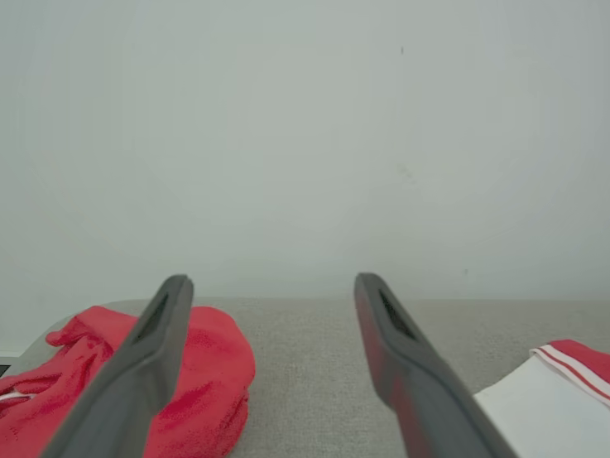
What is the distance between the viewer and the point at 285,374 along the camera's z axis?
1.021 ft

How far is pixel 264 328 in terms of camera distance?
375 millimetres

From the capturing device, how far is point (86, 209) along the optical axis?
623 millimetres

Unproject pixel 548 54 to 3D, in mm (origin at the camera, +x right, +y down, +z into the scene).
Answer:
(320, -231, 562)

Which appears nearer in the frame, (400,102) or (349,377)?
(349,377)

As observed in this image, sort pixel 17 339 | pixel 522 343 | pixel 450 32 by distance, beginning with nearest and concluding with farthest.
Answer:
pixel 522 343 < pixel 450 32 < pixel 17 339

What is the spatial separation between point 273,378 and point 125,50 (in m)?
0.47

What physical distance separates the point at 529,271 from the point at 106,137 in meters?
0.71

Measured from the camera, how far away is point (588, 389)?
10.96 inches

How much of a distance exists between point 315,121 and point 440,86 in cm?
17.4

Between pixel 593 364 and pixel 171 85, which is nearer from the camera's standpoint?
pixel 593 364

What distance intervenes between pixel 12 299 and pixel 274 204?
51.8cm

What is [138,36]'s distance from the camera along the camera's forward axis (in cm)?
52.2

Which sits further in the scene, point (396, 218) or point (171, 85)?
point (396, 218)

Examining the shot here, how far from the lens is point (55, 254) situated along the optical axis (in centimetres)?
65.4

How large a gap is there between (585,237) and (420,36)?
0.42 meters

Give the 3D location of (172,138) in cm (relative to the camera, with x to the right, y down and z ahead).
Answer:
(-19.5, -13.3, 58.3)

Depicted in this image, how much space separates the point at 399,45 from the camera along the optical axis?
1.798ft

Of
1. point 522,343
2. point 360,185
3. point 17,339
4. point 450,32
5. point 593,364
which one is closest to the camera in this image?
point 593,364

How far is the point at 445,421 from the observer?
65mm

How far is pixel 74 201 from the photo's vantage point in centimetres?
61.5

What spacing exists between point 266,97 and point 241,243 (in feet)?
0.77

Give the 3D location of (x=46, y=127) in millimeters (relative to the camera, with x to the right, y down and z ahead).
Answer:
(-382, -150, 564)
